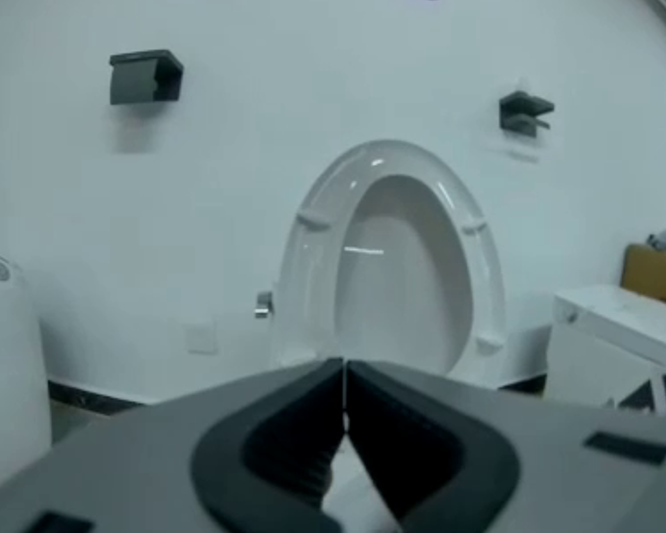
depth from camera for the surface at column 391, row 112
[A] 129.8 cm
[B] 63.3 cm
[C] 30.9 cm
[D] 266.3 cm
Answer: B
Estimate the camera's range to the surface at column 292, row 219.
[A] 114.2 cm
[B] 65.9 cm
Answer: B
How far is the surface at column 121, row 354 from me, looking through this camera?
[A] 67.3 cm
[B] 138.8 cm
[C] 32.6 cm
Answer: A
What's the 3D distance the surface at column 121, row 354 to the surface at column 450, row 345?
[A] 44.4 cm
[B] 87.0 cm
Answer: B
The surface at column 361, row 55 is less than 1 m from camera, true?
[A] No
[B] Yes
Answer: B
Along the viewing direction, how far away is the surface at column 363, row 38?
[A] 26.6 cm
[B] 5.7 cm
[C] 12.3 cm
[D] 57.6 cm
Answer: D
